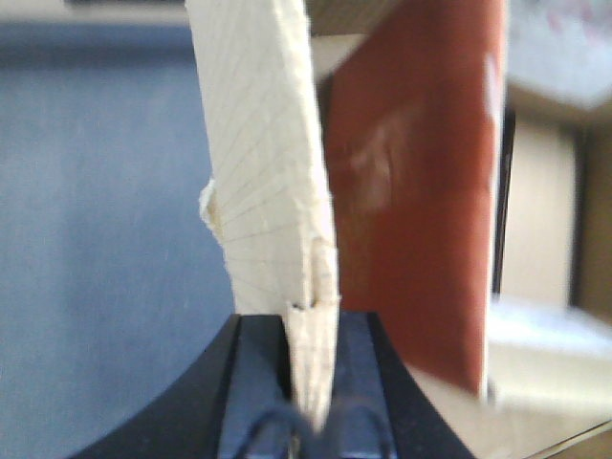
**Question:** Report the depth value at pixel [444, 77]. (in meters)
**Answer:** It's roughly 0.208 metres from the lens.

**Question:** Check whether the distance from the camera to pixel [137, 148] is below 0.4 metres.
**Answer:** no

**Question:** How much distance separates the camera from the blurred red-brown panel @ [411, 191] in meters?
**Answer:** 0.228 metres from the camera.

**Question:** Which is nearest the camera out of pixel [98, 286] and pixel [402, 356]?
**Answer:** I'd say pixel [402, 356].

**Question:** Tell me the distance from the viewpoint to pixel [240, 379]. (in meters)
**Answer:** It's 0.084 metres away.

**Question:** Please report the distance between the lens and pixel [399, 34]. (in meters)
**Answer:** 0.249 metres from the camera.

